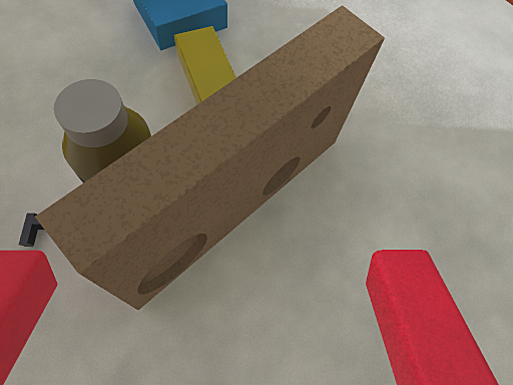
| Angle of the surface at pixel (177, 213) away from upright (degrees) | 0 |
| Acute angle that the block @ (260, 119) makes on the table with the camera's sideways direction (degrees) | 43 |
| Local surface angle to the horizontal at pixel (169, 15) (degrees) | 1 |
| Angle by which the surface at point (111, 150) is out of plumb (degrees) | 26 |
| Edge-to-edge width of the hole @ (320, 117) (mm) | 16 |
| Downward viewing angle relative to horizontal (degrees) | 66 |
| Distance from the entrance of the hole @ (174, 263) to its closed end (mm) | 7 |
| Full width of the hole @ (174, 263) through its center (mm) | 49 |
